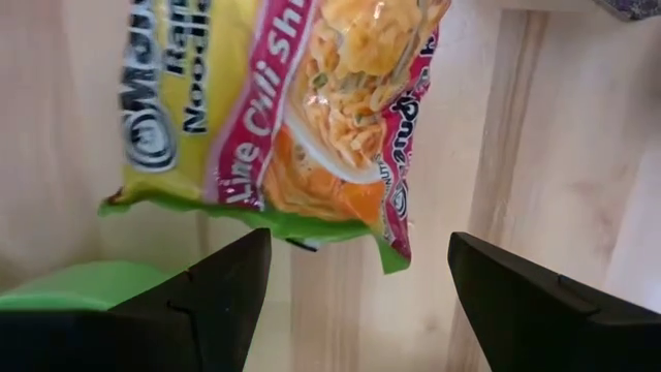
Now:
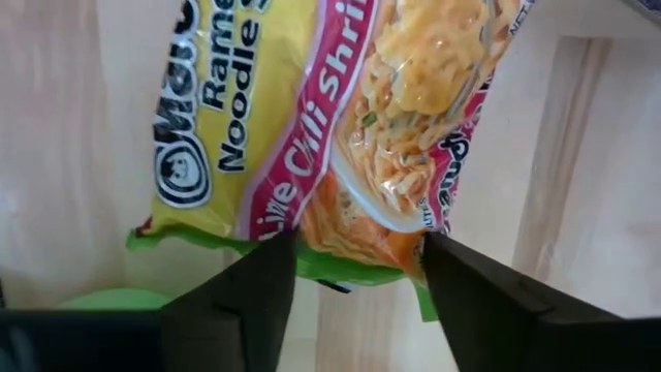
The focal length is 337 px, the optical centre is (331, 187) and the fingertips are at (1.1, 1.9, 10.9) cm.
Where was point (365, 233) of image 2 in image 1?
[322, 185]
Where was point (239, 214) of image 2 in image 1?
[206, 176]
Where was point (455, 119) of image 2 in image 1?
[401, 79]
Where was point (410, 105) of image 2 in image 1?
[357, 67]
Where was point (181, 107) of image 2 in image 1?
[144, 76]
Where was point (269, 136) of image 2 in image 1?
[227, 97]
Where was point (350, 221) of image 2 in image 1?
[306, 173]
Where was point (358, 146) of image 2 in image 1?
[311, 105]
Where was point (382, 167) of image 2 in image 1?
[337, 128]
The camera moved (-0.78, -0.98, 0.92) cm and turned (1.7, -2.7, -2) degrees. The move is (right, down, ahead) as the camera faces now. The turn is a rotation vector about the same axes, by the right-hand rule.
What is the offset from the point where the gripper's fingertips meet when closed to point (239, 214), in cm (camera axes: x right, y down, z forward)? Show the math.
Match in image 1: (206, 176)
Lens distortion: small
With the camera's turn undone = (206, 176) rotated by (-1.7, 2.7, 2) degrees = (224, 182)
Shift in y = 182 − 214 = -32 px
Pixels from centre = 182 − 187 = -5 px
Depth = (focal length × move down − pixels from centre × move ahead) / shift = (337 × (-0.98) − (-5) × 0.92) / (-32) = (-330.26 − (-4.6)) / (-32) = -325.66 / (-32) = 10.2 cm
Right of the camera = (x − centre x) × depth / focal length = (239 − 331) × 10.2 / 337 = -2.8 cm
Down from the camera = (y − centre y) × depth / focal length = (214 − 187) × 10.2 / 337 = 0.8 cm
Offset = (right, down, depth) − fingertips = (-2.8, 0.8, 10.2) − (1.1, 1.9, 10.9) = (-3.9, -1.1, -0.7) cm
Would closing now pinch that exact spot? maybe
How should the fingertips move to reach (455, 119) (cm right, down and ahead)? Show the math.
Match in image 1: (401, 79)
Lens distortion: small
With the camera's turn undone = (401, 79) rotated by (-1.7, 2.7, 2) degrees = (421, 92)
Shift in x = 421 − 455 = -34 px
Pixels from centre = 421 − 331 = 90 px
Depth = (focal length × move right − pixels from centre × move ahead) / shift = (337 × (-0.78) − 90 × 0.92) / (-34) = (-262.86 − 82.8) / (-34) = -345.66 / (-34) = 10.2 cm
Right of the camera = (x − centre x) × depth / focal length = (455 − 331) × 10.2 / 337 = 3.8 cm
Down from the camera = (y − centre y) × depth / focal length = (119 − 187) × 10.2 / 337 = -2.1 cm
Offset = (right, down, depth) − fingertips = (3.8, -2.1, 10.2) − (1.1, 1.9, 10.9) = (2.7, -4.0, -0.7) cm
Would closing now pinch that exact spot? no
